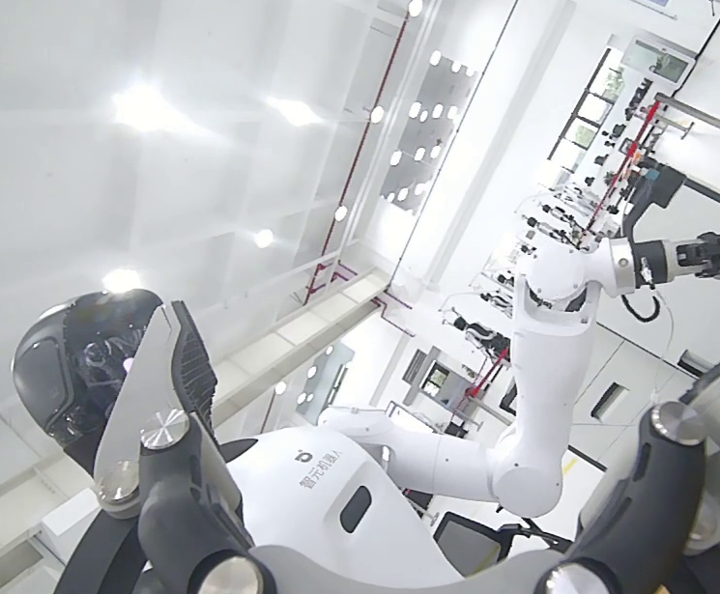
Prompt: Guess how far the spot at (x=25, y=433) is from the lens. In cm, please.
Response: 376.2

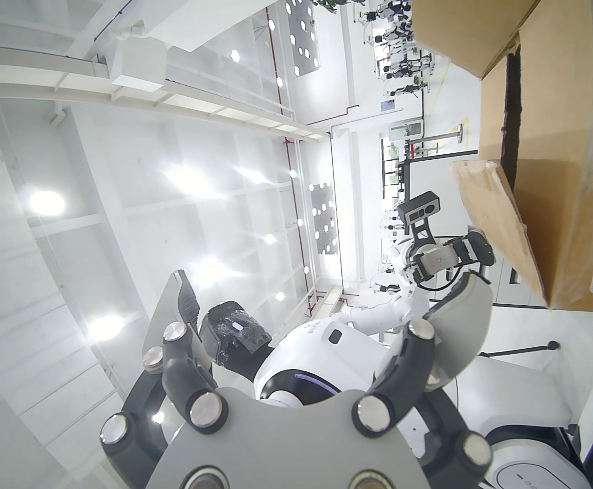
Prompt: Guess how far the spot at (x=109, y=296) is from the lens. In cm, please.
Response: 291.3

